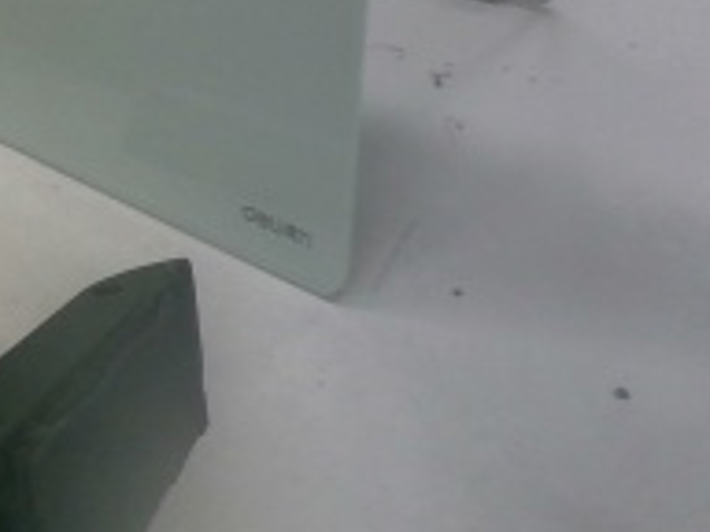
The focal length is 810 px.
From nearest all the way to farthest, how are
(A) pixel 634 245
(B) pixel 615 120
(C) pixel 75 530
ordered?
(C) pixel 75 530, (A) pixel 634 245, (B) pixel 615 120

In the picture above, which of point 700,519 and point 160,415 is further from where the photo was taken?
point 700,519

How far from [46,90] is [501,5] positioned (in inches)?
5.88

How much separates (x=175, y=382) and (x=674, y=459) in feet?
0.361

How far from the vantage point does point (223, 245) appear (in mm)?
217

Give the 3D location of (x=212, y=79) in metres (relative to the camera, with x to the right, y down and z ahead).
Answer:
(-0.033, -0.044, 0.196)

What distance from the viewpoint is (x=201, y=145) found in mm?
208

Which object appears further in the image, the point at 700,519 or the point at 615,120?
the point at 615,120

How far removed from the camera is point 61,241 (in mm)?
232

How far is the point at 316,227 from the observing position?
7.60 inches

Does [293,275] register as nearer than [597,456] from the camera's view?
No

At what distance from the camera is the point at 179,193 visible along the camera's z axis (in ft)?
0.725

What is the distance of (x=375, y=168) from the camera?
231mm

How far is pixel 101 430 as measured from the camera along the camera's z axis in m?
0.076

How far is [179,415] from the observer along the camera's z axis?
9.2 cm

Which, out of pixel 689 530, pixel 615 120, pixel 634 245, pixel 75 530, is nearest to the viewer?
pixel 75 530

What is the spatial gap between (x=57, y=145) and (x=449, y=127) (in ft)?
0.377

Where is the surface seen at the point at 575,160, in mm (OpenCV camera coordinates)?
(62, -30, 219)

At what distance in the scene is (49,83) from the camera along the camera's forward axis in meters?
0.238

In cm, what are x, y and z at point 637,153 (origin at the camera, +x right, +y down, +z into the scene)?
(8.0, -3.2, 21.7)

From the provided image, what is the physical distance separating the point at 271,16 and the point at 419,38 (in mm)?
106

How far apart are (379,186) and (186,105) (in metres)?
0.055

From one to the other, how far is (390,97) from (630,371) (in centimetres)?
12.1
